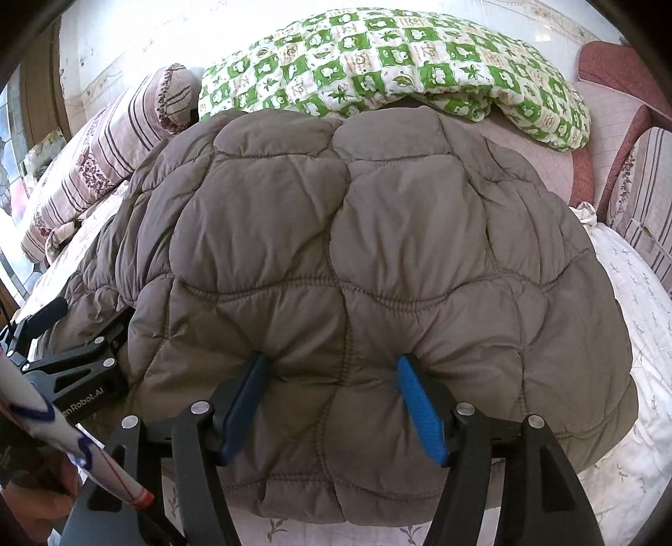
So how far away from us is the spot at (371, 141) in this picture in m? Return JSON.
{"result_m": 0.157}
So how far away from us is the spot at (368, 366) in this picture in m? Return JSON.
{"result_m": 0.116}
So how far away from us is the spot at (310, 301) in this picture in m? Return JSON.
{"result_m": 0.117}
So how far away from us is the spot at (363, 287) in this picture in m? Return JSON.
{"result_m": 0.120}
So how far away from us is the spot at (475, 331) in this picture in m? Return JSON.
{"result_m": 0.104}
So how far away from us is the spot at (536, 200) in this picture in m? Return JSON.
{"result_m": 0.128}
